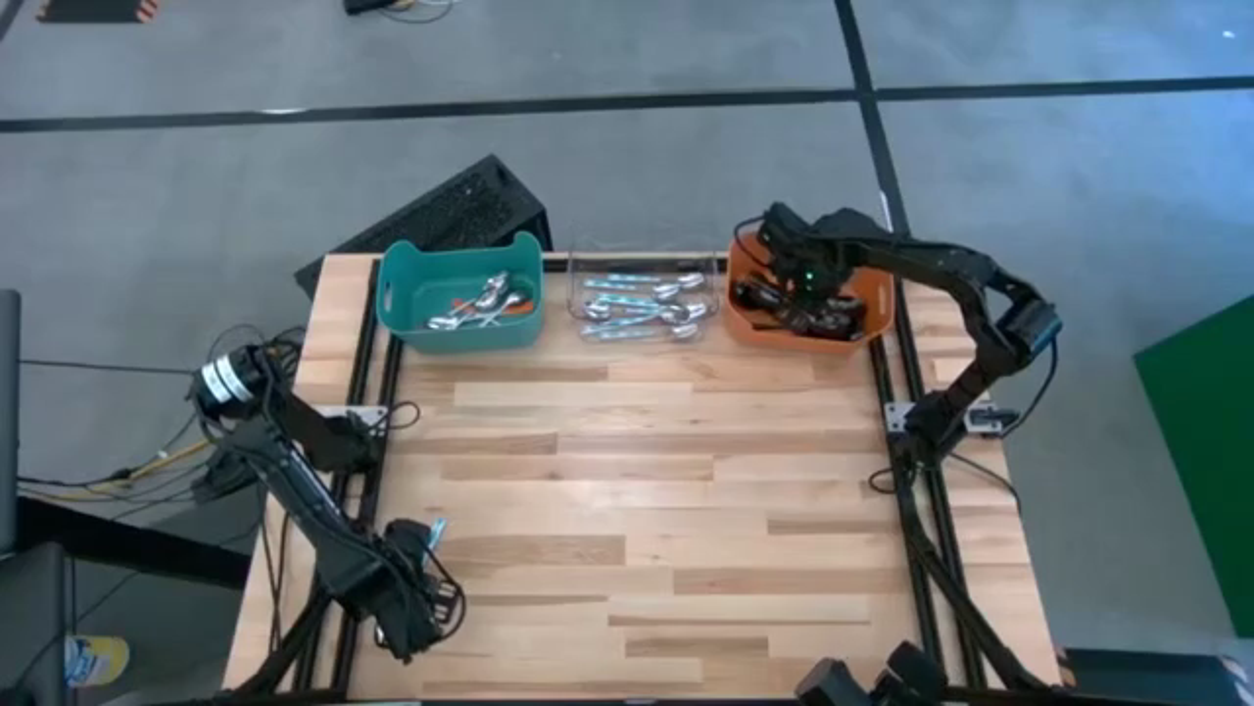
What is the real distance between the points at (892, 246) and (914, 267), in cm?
4.0
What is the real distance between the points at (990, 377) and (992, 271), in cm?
14.0
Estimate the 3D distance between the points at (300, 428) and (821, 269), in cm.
73.0
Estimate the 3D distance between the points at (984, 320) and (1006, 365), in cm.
6.1
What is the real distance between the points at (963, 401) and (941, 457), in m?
0.148
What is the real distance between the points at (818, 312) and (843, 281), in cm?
14.5
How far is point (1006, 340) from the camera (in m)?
0.683
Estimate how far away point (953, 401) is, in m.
0.843
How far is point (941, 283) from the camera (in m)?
0.728
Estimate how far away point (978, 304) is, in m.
0.693
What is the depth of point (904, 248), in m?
0.759
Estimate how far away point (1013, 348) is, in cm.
68.3
